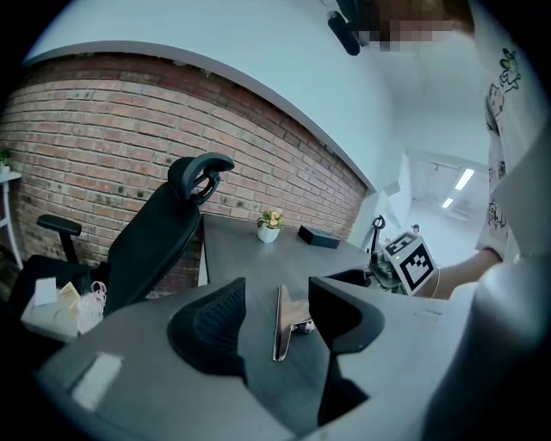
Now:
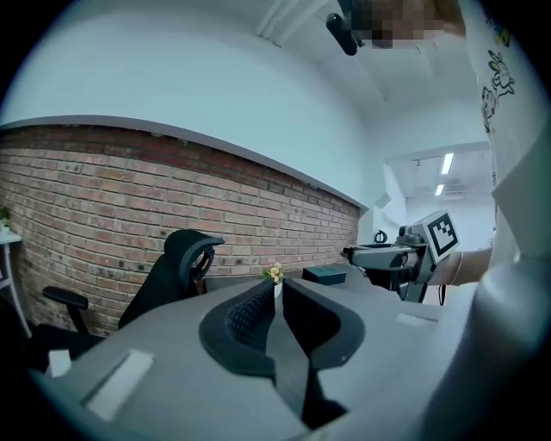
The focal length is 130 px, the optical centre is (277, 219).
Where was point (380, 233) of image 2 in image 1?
[380, 219]
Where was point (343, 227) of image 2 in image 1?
[347, 201]
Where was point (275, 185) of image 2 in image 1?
[291, 136]
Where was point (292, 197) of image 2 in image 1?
[305, 154]
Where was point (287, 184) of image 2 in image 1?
[303, 139]
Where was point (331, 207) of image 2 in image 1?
[340, 176]
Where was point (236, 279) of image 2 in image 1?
[234, 222]
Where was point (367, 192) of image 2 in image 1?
[379, 173]
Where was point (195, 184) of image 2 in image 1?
[210, 117]
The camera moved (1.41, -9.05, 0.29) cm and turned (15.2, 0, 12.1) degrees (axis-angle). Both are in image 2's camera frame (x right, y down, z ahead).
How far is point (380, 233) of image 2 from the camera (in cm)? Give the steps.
In image 1: (380, 219)
Lens distortion: too large to triangulate
Depth by eye ≈ 137.3 cm
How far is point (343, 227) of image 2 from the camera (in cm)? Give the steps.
In image 1: (347, 201)
Lens distortion: too large to triangulate
Depth by eye ≈ 131.8 cm
